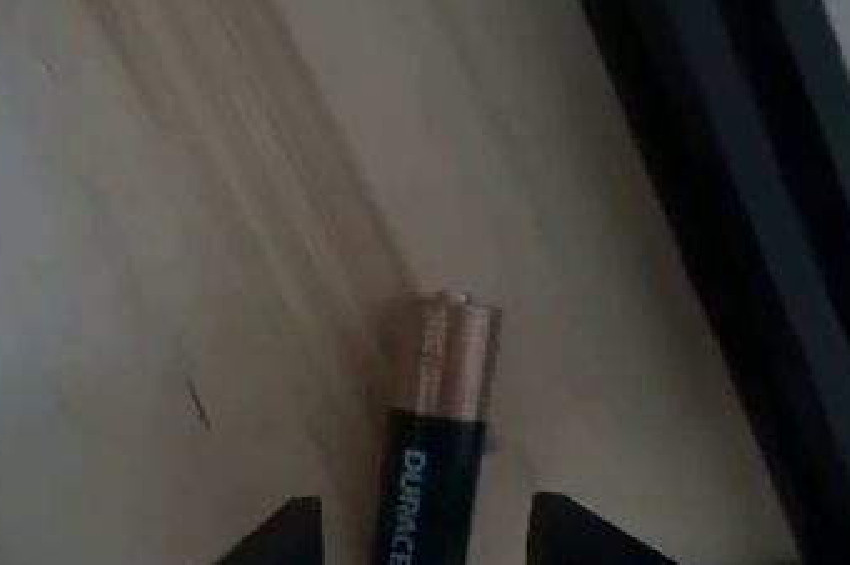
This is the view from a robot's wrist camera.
longest side of the copper-topped battery at (441, 388): 18 mm
breadth of the copper-topped battery at (441, 388): 11 mm
